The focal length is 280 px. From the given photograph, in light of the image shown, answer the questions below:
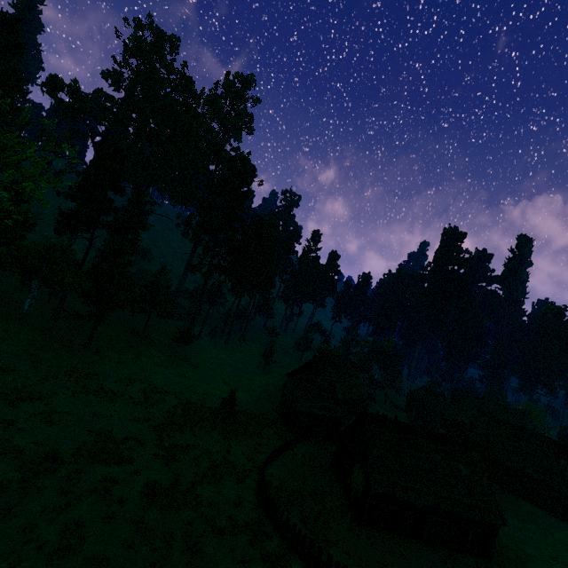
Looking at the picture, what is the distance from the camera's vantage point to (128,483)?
730 inches

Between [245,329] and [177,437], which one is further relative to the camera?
[245,329]

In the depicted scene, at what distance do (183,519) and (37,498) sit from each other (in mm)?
7861

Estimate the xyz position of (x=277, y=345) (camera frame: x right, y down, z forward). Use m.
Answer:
(-1.78, 16.53, 76.12)

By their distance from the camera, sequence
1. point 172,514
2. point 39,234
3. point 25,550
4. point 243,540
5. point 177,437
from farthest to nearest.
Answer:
point 39,234 → point 177,437 → point 172,514 → point 243,540 → point 25,550

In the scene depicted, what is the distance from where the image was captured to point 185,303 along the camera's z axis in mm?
77750

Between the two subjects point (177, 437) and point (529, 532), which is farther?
point (529, 532)

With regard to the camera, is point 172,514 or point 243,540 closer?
point 243,540

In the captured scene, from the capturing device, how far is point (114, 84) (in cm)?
5719

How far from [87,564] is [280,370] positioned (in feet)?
156

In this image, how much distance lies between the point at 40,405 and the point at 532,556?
45872mm

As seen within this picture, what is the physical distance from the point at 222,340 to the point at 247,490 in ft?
150

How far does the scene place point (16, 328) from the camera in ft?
105

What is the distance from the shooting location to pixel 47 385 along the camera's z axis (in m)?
26.8

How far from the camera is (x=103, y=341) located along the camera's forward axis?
39219 millimetres

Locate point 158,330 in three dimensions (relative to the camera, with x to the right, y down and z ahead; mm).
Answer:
(-22123, 8208, 50031)

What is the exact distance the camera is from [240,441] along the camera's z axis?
27.8m

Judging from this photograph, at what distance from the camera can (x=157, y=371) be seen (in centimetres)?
3862

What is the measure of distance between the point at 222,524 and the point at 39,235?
79.5 meters

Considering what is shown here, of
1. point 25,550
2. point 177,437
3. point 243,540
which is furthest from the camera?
point 177,437

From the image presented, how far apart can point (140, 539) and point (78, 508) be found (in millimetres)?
3944

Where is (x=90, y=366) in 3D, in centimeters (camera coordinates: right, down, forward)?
(-2230, 959, 3281)

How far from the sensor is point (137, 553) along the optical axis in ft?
46.3
